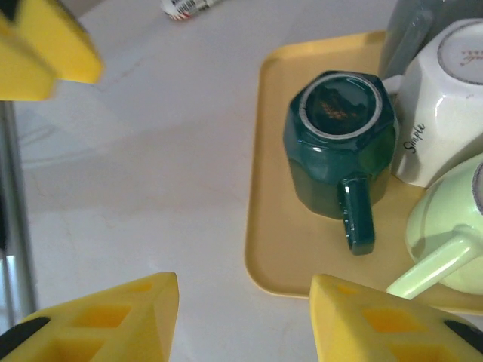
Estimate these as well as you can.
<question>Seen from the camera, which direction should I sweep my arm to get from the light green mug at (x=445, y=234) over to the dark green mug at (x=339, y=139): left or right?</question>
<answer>Left.</answer>
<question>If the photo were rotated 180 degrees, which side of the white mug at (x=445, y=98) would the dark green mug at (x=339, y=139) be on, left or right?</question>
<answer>Right.</answer>
